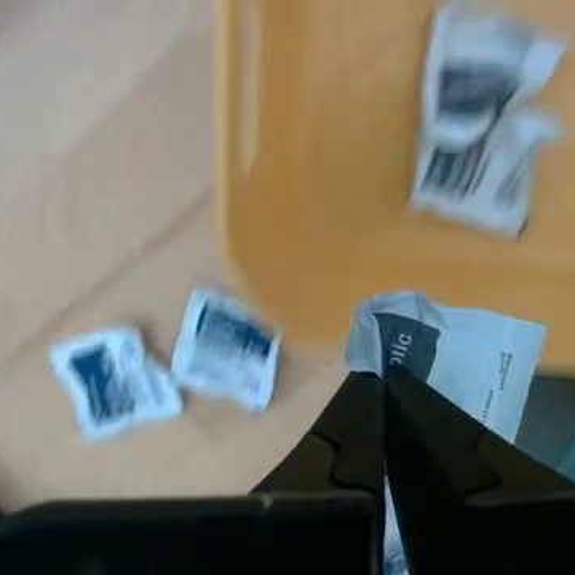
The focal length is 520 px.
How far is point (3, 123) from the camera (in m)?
0.201
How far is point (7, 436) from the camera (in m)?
0.244
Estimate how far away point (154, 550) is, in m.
0.036
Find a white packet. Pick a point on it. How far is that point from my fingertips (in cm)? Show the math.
Where the fingertips would meet: at (376, 383), depth ≈ 11.0 cm
White packet: at (226, 345), depth ≈ 22.7 cm
Ahead = object depth - fingertip depth = 22.7 - 11.0 = 11.7 cm
Right of the fingertips ≈ -5.5 cm
Down from the fingertips ≈ 0.4 cm
Total distance = √(ahead² + right² + down²) = √(11.7² + (-5.5)² + 0.4²) = 12.9 cm
